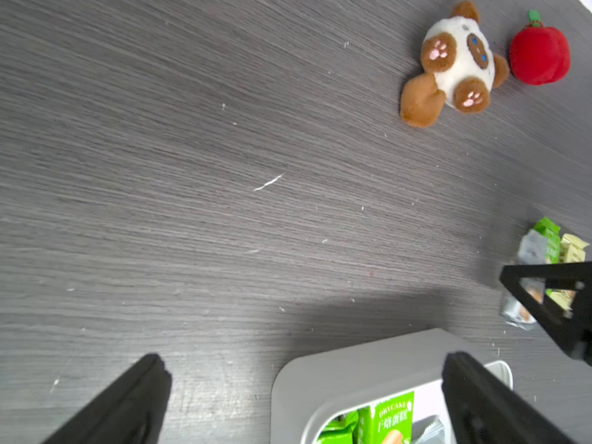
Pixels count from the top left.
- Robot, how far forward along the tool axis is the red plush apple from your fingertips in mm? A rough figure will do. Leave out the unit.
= 281
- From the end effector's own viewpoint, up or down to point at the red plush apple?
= up
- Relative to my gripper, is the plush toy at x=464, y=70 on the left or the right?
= right
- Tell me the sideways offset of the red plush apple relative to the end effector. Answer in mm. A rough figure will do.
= right 255
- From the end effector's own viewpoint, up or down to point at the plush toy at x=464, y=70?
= up
